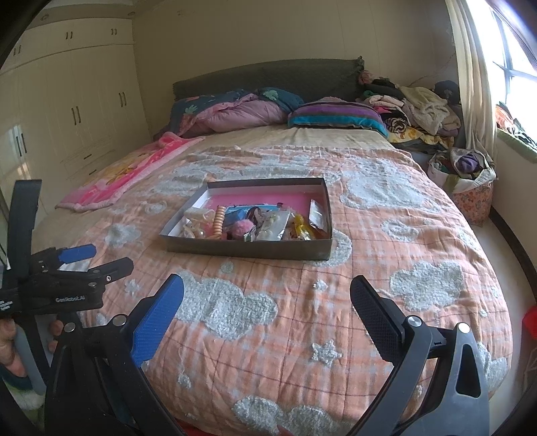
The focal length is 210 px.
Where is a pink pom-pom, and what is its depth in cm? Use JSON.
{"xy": [241, 227], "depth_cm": 31.3}
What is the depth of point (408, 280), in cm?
24.5
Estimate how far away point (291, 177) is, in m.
0.57
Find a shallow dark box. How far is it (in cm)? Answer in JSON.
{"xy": [312, 186], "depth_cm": 47.5}
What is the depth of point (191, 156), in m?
0.86
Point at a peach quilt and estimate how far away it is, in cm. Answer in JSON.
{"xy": [265, 344], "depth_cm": 21.1}
